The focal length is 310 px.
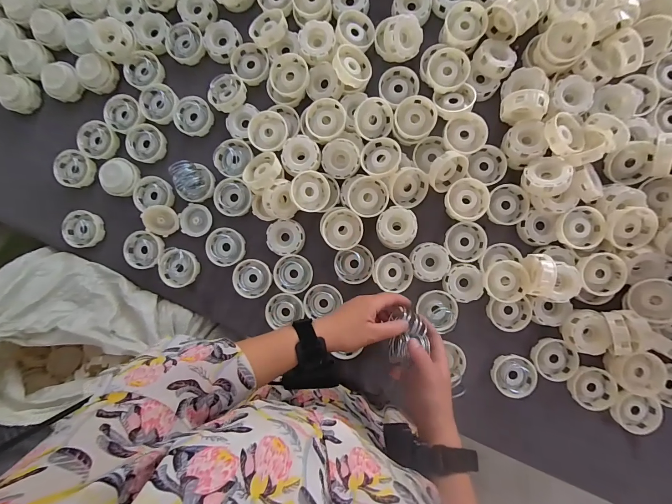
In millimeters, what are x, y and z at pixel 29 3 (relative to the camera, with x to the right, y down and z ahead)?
(-600, -486, 614)

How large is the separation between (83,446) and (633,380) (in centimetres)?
69.8

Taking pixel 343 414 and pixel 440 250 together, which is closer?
pixel 343 414

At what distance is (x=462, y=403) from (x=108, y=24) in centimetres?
93.8

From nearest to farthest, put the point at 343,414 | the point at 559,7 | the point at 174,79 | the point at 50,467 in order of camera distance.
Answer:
the point at 50,467
the point at 343,414
the point at 559,7
the point at 174,79

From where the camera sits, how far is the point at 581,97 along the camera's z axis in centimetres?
48.7

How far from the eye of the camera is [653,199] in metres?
0.495

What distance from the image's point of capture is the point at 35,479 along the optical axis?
7.53 inches

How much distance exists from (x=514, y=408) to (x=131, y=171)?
80.3cm

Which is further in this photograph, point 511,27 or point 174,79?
point 174,79

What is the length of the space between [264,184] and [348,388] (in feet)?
1.244

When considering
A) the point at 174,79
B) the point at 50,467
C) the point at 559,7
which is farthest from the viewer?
the point at 174,79

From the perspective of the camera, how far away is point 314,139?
535 mm

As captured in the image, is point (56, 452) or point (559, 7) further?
point (559, 7)

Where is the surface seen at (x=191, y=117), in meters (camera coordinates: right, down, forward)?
(-0.264, -0.246, 0.573)

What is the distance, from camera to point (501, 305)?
1.675 ft

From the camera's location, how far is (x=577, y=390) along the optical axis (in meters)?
0.510

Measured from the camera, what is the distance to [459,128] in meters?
0.510

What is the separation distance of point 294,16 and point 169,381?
0.596 m

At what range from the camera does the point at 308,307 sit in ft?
1.772

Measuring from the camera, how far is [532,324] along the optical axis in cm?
51.2

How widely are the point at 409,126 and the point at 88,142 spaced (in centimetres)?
61.8

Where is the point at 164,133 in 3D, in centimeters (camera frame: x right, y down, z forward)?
(-32.1, -22.2, 58.8)
